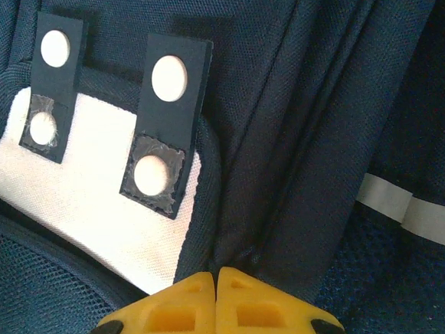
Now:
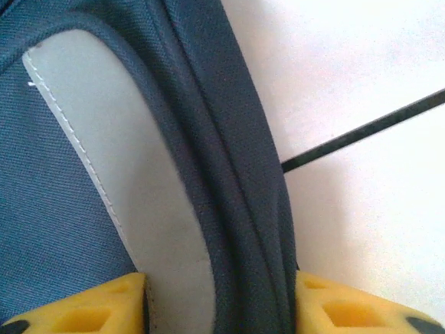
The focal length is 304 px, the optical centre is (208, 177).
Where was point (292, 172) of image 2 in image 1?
out of view
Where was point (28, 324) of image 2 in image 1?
on the gripper
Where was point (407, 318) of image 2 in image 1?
on the gripper
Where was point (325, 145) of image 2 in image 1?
out of view
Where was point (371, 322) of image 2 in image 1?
on the gripper
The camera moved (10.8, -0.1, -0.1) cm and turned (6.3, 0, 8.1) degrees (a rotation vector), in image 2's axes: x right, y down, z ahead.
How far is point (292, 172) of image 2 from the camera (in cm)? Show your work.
In image 1: out of view, so can't triangulate
Depth by eye ≈ 10.4 cm
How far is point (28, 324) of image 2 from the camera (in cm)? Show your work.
In image 1: it moves with the camera, so can't triangulate
Depth by eye ≈ 6.3 cm
